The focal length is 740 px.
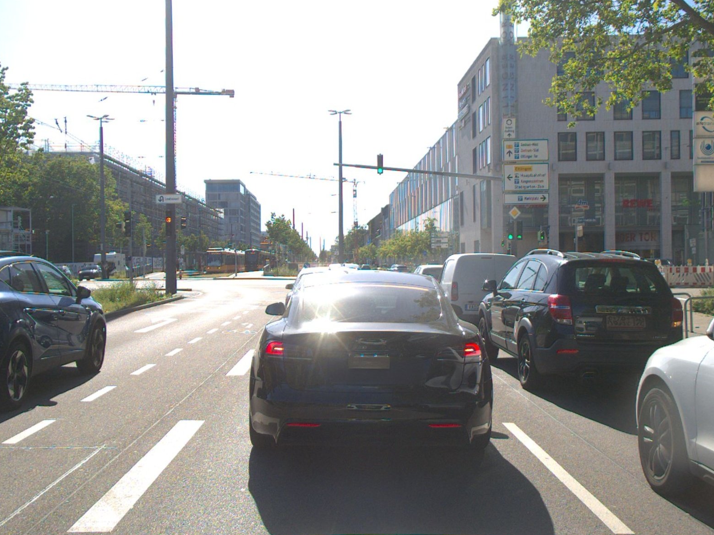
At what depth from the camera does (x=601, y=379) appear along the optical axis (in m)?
8.61

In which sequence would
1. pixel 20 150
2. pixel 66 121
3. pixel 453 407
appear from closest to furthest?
pixel 453 407, pixel 20 150, pixel 66 121

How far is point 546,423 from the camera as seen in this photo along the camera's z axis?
7246 mm

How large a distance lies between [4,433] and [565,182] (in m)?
68.8

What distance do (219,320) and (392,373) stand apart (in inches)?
579

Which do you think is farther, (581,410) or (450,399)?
(581,410)

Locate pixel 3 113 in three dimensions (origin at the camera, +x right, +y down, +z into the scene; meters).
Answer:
(-8.13, -3.38, 16.94)

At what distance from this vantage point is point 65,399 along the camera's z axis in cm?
825

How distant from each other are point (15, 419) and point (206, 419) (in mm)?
1874

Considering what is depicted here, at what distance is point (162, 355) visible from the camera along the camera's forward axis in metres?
12.1

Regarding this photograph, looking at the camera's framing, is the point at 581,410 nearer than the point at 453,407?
No

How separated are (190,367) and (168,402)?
272 centimetres

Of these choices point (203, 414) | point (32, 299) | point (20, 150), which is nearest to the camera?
point (203, 414)

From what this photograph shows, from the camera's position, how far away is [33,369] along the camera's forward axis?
26.2ft

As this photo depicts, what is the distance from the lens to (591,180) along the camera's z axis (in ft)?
232

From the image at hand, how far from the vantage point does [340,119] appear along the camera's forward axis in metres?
68.5

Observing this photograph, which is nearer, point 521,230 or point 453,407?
point 453,407

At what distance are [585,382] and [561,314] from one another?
1.29m

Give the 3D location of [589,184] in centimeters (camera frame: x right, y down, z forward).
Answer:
(2234, -756, 7065)

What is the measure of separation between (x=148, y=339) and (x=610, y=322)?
9503 mm

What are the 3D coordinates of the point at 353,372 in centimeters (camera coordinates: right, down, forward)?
(-2, 73, 530)

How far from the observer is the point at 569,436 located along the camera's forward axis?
6683 millimetres

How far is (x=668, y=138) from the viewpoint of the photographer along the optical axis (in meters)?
67.0
